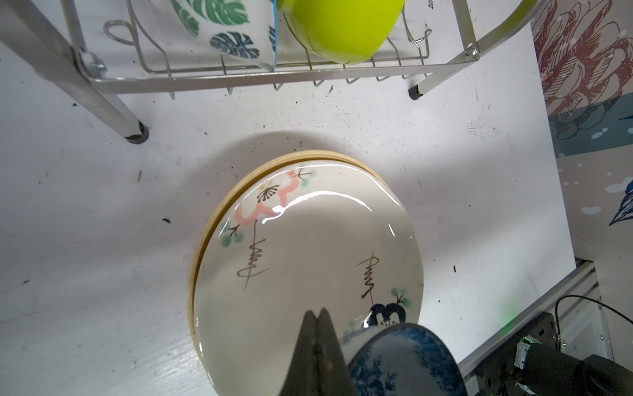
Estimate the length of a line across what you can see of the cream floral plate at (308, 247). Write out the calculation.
True span ≈ 19.6 cm
Opposite edges: (188, 321), (406, 211)
Span in the image = √((406 − 188)² + (321 − 211)²) = 244 px
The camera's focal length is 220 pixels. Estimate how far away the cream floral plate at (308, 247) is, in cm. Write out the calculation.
Depth = focal length × true span / span in the image = 220 × 19.6 / 244 = 17.7 cm
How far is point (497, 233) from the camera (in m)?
0.35
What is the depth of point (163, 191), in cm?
17.7
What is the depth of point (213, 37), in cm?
11.3
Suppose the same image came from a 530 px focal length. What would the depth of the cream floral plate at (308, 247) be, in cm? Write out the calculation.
Depth = focal length × true span / span in the image = 530 × 19.6 / 244 = 42.6 cm
